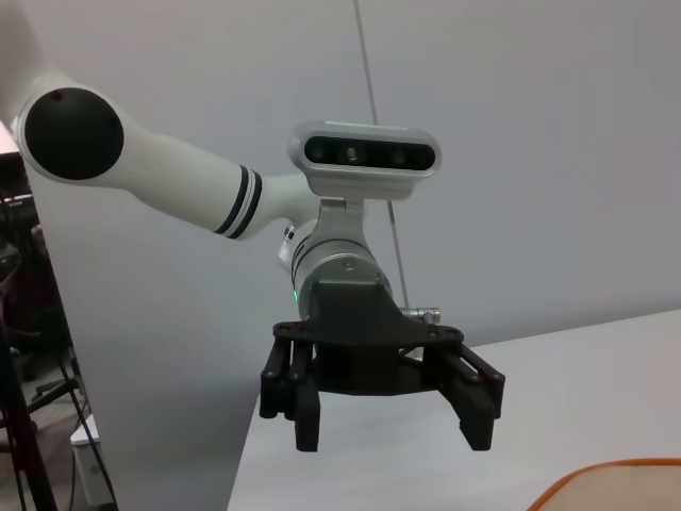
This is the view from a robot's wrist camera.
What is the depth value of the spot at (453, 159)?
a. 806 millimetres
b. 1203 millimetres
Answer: a
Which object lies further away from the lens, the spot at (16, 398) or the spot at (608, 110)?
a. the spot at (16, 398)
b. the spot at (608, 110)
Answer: a
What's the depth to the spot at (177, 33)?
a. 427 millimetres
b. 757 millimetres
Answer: b
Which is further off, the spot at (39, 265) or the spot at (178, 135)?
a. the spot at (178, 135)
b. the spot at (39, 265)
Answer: b
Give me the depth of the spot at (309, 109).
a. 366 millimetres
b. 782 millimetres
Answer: b
